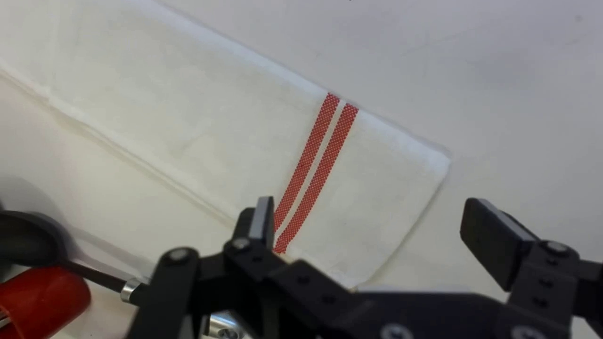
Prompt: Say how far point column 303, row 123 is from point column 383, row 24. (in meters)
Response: 0.082

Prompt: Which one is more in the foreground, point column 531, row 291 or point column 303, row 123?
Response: point column 531, row 291

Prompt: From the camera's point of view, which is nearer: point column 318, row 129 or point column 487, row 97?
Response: point column 487, row 97

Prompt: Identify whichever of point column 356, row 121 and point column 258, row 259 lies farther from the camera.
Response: point column 356, row 121

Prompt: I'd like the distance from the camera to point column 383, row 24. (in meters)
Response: 0.210

